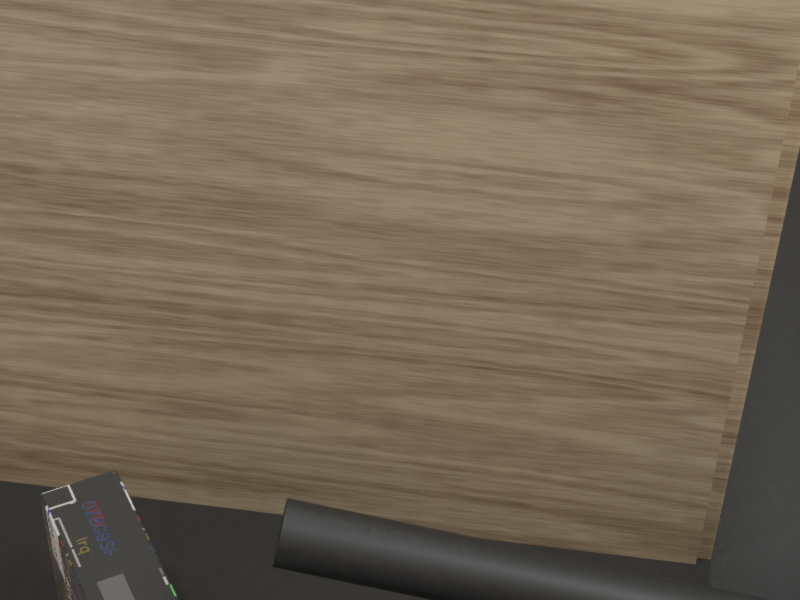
distance camera the spot at pixel 191,340
Roughly 24.8 in
which one is more distant the spot at pixel 214,251 or the spot at pixel 183,501
The spot at pixel 183,501
What distance is the spot at pixel 168,546 from the camera at?
Roughly 26.5 in
